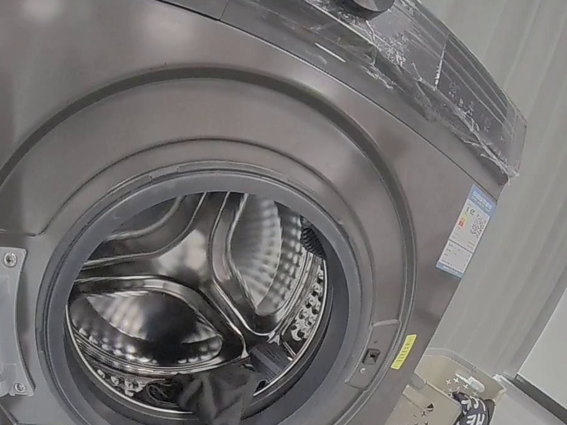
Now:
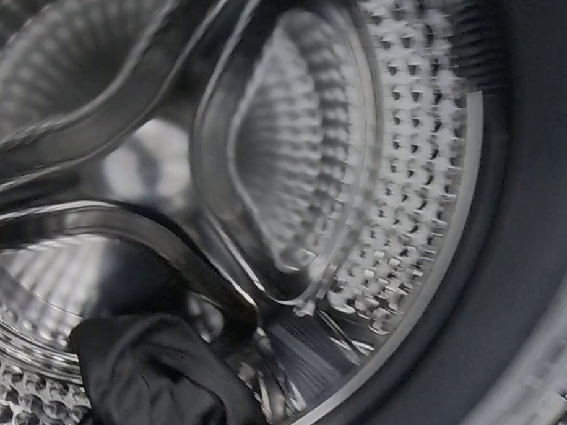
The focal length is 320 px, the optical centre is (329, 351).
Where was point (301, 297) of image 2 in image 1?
[272, 332]
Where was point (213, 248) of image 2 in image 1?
[218, 302]
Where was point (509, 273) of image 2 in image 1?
[335, 323]
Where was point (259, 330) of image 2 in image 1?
[244, 351]
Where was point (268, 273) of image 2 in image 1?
[251, 316]
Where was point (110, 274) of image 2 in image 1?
[155, 313]
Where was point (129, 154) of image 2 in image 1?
[174, 251]
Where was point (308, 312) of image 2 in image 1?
[276, 340]
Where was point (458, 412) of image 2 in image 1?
[319, 381]
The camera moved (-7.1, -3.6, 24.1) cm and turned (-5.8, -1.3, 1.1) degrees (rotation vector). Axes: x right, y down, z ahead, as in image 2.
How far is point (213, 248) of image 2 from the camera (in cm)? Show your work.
In image 1: (218, 302)
Lens distortion: too large to triangulate
Depth by eye ≈ 32.1 cm
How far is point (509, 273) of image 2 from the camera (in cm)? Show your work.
In image 1: (335, 323)
Lens distortion: too large to triangulate
Depth by eye ≈ 14.0 cm
